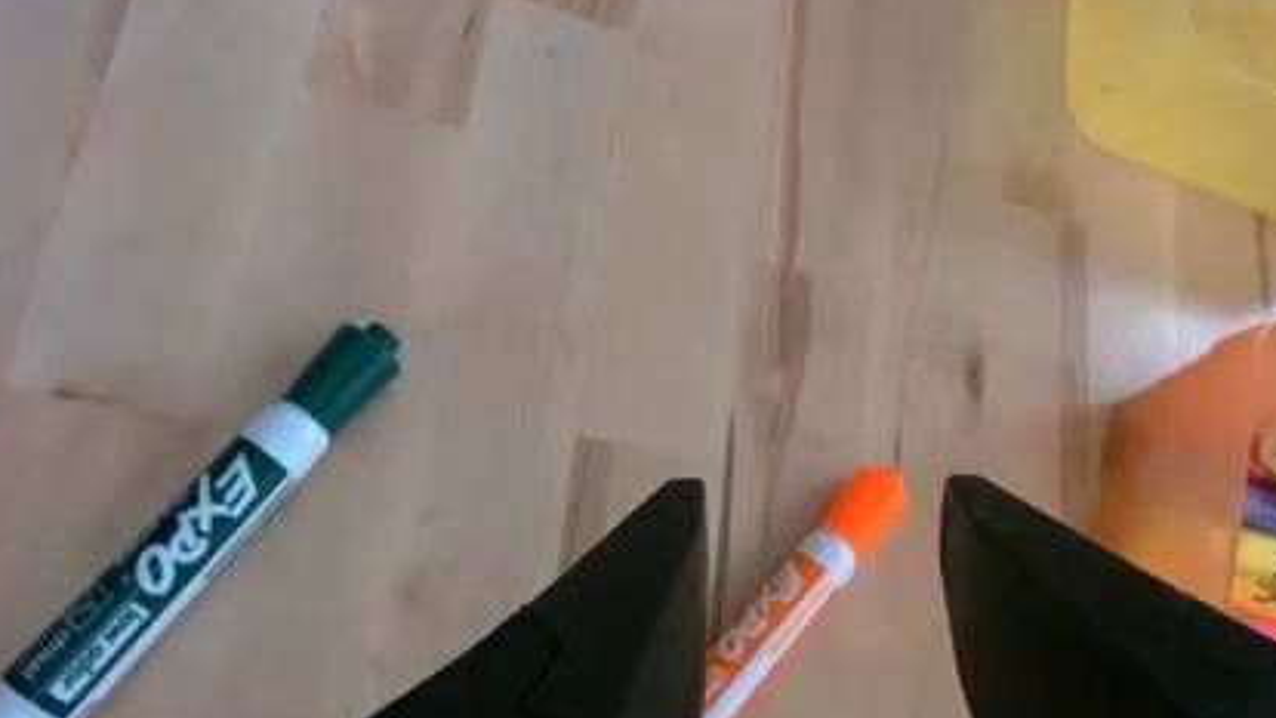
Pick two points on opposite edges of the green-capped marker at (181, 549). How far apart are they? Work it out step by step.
True size ≈ 1.7 cm
Endpoints: (154, 522), (211, 579)
Size in the image = √((211 − 154)² + (579 − 522)²) = 81 px
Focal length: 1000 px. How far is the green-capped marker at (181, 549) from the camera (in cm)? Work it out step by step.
Depth = focal length × true size ÷ size in the image = 1000 × 1.7 ÷ 81 = 21.0 cm
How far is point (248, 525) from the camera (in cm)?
21.9
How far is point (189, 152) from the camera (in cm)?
24.8
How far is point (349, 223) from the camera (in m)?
0.26
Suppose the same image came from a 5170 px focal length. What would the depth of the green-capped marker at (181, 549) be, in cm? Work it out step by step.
Depth = focal length × true size ÷ size in the image = 5170 × 1.7 ÷ 81 = 108.5 cm
